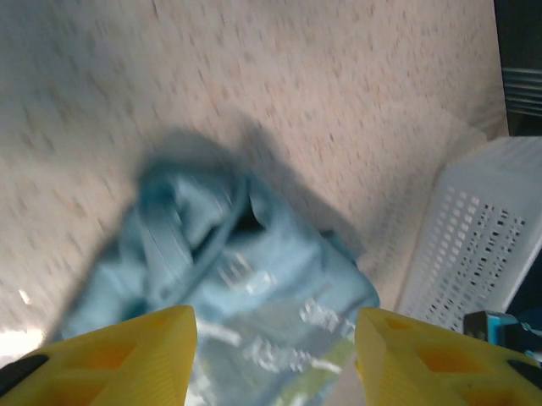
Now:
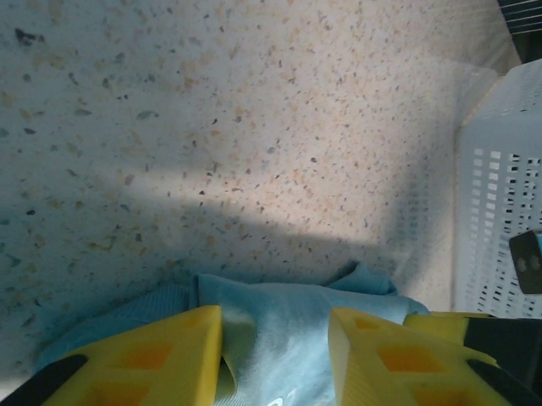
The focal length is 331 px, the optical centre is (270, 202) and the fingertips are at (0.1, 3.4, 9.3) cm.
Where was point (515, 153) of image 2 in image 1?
[478, 198]
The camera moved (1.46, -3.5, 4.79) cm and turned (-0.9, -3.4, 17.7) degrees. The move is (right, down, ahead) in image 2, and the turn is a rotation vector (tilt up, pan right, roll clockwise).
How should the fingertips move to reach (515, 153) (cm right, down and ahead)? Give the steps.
In image 1: (478, 198)
Lens distortion: small
With the camera's turn undone = (478, 198) rotated by (0.9, 3.4, -17.7) degrees = (494, 124)
Shift in y = 124 - 153 = -29 px
Pixels from centre = 124 - 202 = -78 px
Depth = (focal length × move down - pixels from centre × move ahead) / shift = (331 × (-3.5) - (-78) × 4.79) / (-29) = (-1158.5 - (-373.62)) / (-29) = -784.88 / (-29) = 27.1 cm
Right of the camera ≈ 20.3 cm
Down from the camera ≈ -4.1 cm
Offset = (right, down, depth) - fingertips = (20.3, -4.1, 27.1) - (0.1, 3.4, 9.3) = (20.2, -7.5, 17.8) cm
Between the fingers? no
